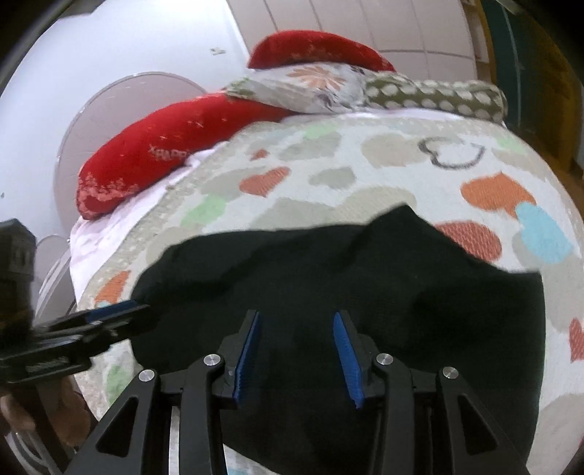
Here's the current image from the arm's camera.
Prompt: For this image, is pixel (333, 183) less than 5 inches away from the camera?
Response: No.

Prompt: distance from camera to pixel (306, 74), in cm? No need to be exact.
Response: Approx. 53 centimeters.

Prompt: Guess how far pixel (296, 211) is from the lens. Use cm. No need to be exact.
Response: Approx. 27 centimeters.

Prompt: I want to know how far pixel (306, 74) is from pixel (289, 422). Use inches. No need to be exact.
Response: Approx. 32 inches.

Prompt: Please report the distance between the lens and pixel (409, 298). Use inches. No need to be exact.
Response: Approx. 5 inches.

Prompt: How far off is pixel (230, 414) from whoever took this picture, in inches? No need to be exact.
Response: Approx. 5 inches.

